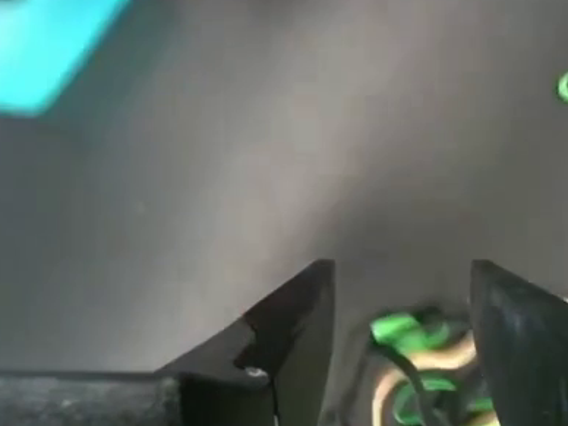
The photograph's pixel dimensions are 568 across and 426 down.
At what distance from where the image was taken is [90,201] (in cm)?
29.8

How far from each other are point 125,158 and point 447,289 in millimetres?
206

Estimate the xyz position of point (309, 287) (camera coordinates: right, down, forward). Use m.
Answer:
(0.005, 0.014, 0.087)

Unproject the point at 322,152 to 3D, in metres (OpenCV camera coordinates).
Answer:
(0.024, -0.036, 0.280)

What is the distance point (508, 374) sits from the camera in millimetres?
69

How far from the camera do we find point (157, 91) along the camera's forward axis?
0.291 meters

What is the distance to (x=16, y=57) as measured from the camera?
9.96 inches

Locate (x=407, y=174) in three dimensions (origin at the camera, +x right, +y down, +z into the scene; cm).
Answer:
(7.4, -2.3, 27.5)

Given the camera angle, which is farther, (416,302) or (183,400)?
(416,302)

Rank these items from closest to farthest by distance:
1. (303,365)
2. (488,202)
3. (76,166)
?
1. (303,365)
2. (488,202)
3. (76,166)

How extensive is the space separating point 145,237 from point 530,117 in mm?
241

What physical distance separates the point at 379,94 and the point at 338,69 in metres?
0.029

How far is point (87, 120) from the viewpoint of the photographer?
0.297 m

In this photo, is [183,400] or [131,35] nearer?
[183,400]

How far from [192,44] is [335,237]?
143 mm

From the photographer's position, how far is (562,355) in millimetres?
61

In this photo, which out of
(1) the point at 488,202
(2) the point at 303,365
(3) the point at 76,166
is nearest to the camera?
(2) the point at 303,365

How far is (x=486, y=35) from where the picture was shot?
26.7 cm

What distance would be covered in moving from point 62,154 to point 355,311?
19.8cm

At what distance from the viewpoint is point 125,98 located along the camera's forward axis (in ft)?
0.964

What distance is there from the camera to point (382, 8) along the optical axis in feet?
0.901

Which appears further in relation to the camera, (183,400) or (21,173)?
(21,173)

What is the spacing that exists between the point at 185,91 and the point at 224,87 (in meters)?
0.024
